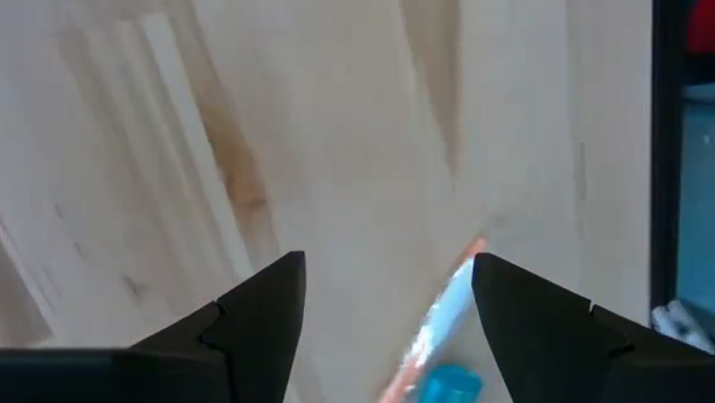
From the camera's point of view, is pixel column 672, row 316 or pixel column 6, row 120 farther away?
a: pixel column 672, row 316 b: pixel column 6, row 120
=> a
what depth is pixel column 19, row 41 at
a: 19.8 cm b: 13.7 cm c: 6.5 cm d: 9.5 cm
=> b
What depth does the camera see pixel column 640, row 120 at?
a: 6.2 cm b: 11.7 cm c: 22.1 cm
=> c
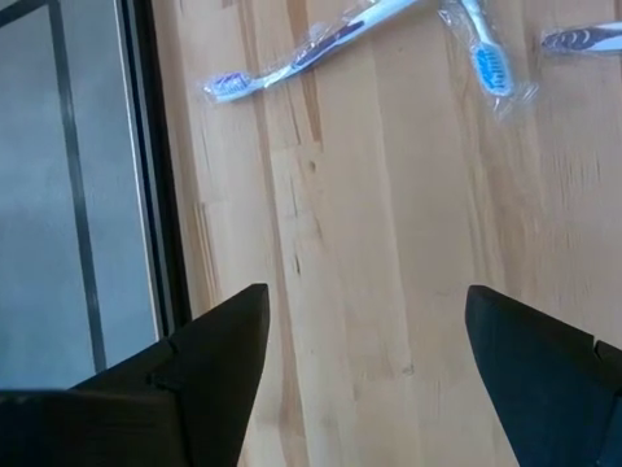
From the camera's point of view, is pixel column 36, row 48 or pixel column 512, row 223 farther away?
a: pixel column 36, row 48 b: pixel column 512, row 223
=> a
what depth is pixel column 441, row 231 at
a: 238.2 cm b: 113.5 cm c: 54.1 cm d: 25.8 cm
=> d
What depth does the camera see pixel column 521, row 323 at?
a: 7.9 cm b: 12.6 cm
=> a
